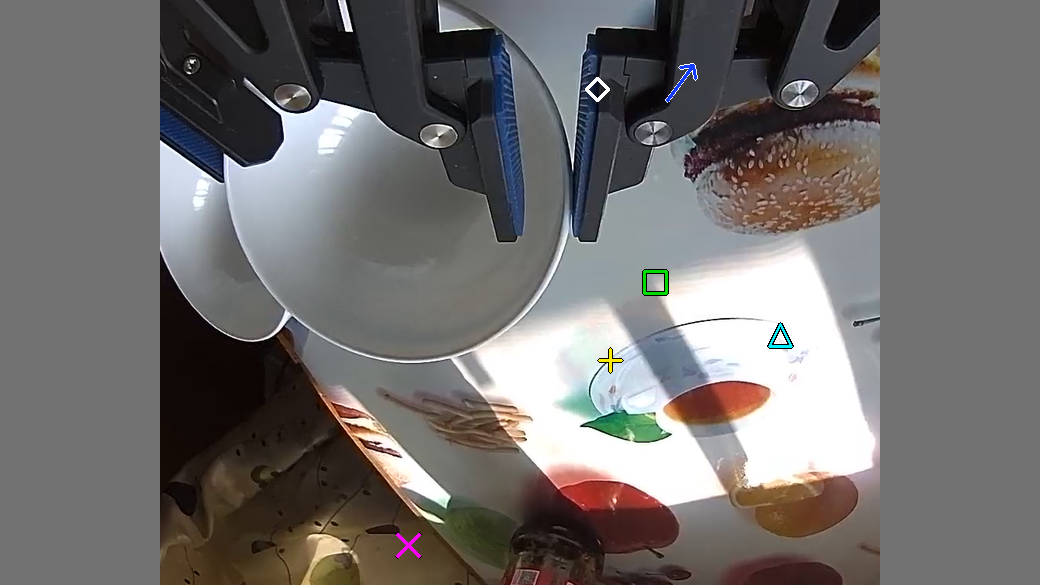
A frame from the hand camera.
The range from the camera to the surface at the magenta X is 42.0 cm.
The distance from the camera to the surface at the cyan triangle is 18.0 cm.
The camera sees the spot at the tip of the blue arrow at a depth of 6.4 cm.
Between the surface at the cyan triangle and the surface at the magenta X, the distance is 40.5 cm.
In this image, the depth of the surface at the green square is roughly 19.0 cm.
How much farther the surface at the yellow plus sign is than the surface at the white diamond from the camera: 14.0 cm.
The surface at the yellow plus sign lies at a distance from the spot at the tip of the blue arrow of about 16.6 cm.
